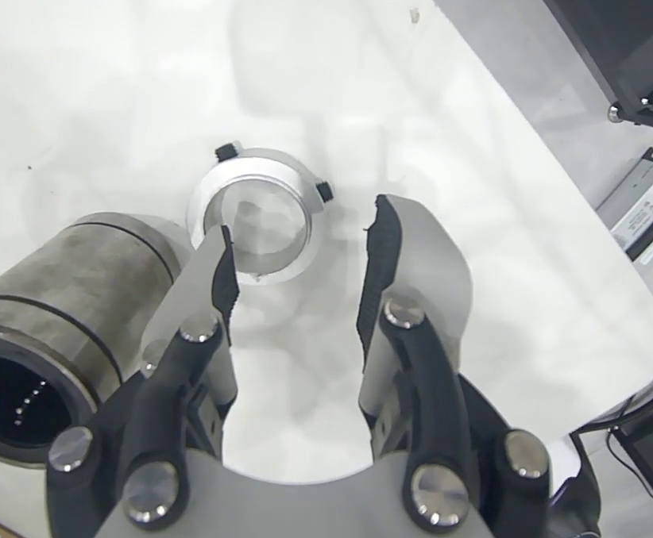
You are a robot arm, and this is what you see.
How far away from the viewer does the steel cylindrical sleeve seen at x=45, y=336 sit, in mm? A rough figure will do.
Roughly 87 millimetres from the viewpoint.
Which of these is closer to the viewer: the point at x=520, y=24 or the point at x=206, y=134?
The point at x=206, y=134, by the look of it.
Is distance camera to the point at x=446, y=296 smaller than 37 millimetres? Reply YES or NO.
NO
